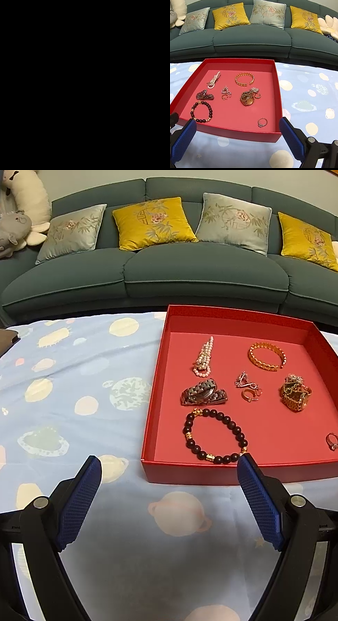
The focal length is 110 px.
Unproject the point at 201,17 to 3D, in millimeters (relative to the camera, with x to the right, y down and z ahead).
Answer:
(-625, -873, 1021)

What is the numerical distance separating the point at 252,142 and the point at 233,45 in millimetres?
818

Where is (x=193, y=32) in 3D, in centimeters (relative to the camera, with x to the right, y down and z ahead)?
(-70.5, -64.8, 100.8)

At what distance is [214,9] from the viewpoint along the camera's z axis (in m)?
1.093

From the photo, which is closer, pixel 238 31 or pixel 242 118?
pixel 242 118

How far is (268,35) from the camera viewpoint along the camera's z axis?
0.835 meters

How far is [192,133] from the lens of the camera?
0.086m

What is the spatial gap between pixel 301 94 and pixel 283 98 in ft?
0.197

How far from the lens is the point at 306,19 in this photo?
0.978m

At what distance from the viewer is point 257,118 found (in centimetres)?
22.2

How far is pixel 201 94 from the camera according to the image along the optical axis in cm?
24.8

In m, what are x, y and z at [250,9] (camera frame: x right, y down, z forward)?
(-0.009, -0.954, 1.110)

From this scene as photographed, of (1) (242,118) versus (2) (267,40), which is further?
(2) (267,40)

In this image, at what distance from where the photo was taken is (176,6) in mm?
1015

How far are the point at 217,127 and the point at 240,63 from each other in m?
0.237

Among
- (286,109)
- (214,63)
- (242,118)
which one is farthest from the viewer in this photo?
(214,63)

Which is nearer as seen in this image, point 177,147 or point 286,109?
point 177,147

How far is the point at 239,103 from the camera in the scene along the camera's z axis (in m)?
0.252

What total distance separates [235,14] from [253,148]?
1.285 metres

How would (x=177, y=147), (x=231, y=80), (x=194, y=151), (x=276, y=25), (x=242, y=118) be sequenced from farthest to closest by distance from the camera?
1. (x=276, y=25)
2. (x=231, y=80)
3. (x=242, y=118)
4. (x=194, y=151)
5. (x=177, y=147)

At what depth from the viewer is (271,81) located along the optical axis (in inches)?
12.63

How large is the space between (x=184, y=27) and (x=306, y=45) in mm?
1449

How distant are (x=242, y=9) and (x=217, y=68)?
3.743 feet
